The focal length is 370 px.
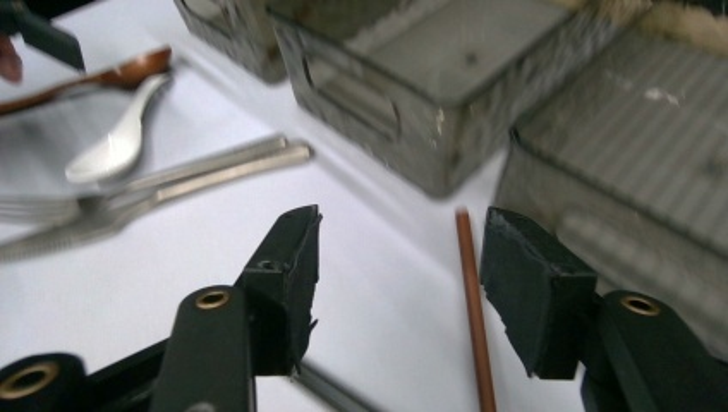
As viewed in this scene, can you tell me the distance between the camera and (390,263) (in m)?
0.21

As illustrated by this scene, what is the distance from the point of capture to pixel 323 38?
20.6cm

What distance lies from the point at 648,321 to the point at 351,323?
14.6 centimetres

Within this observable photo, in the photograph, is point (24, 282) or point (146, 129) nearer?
point (24, 282)

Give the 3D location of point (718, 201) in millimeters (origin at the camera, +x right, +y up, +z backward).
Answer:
(197, 2, -206)

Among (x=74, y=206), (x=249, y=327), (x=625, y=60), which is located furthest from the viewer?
(x=625, y=60)

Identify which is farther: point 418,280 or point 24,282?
point 24,282

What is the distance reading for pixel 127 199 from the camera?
0.831ft

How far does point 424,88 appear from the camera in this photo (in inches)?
11.39

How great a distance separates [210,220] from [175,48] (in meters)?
0.22

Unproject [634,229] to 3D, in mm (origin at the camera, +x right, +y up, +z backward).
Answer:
(98, -8, -134)

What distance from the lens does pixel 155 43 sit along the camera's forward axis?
0.37 m

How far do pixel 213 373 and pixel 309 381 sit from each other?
0.460ft

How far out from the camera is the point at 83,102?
12.98 inches

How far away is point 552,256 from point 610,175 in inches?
7.45

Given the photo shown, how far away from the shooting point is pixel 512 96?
0.669 ft

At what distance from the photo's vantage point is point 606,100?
0.26 metres

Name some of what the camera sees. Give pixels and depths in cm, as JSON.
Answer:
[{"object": "brown chopstick", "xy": [476, 309], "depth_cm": 18.4}, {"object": "brown spoon", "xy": [121, 72], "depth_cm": 33.0}]
